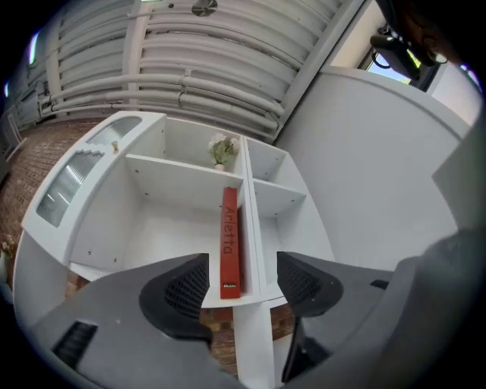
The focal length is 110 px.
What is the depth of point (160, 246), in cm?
35.5
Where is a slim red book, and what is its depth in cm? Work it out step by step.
Location: (230, 240)
Endpoints: (220, 243), (239, 242)
Size in pixels = √((239 - 220)² + (243 - 242)²) = 19 px
Physical size ≈ 3.9 cm
Distance from the camera = focal length · physical size / size in pixels = 110 · 3.9 / 19 = 22.6 cm
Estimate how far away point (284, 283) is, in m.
0.073
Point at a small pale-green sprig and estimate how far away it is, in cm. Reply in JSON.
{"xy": [221, 151], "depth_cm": 48.8}
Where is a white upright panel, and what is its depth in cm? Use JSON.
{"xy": [251, 227], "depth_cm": 27.3}
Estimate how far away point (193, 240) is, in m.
0.417
